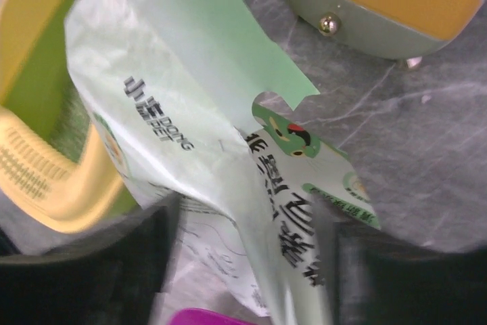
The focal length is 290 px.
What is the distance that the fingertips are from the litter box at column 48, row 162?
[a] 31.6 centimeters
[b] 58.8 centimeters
[a] 31.6 centimeters

